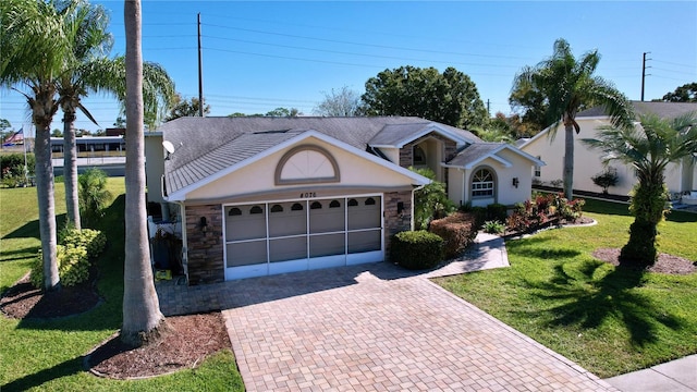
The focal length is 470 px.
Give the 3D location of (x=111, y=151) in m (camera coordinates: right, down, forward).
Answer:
(-26.06, -4.85, 51.59)

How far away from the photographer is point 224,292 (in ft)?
41.4

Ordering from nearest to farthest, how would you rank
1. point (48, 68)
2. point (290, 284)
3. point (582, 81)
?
point (48, 68) < point (290, 284) < point (582, 81)

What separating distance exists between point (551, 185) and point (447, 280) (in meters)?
23.4

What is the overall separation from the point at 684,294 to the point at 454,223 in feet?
22.7

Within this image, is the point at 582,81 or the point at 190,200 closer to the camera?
the point at 190,200

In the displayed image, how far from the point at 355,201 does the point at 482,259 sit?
15.7 feet

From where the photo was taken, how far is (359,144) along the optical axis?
21.9 m

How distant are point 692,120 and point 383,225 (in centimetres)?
975

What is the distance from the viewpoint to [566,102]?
2102cm

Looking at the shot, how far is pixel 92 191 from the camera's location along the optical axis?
716 inches

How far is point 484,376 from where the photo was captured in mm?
8328

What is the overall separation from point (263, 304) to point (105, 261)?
7071mm

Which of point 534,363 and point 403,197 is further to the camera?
point 403,197

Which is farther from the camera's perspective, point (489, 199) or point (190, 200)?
point (489, 199)

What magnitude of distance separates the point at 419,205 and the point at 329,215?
4190mm

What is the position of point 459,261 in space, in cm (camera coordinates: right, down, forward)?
(369, 220, 1565)

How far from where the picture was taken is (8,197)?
2802 centimetres

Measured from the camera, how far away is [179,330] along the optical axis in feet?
32.6

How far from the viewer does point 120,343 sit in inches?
359

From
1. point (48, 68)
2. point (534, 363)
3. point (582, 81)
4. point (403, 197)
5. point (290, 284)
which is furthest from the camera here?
point (582, 81)

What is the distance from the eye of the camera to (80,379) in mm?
8008

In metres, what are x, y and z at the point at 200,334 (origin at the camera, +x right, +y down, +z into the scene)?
(-3.10, 2.92, 9.85)
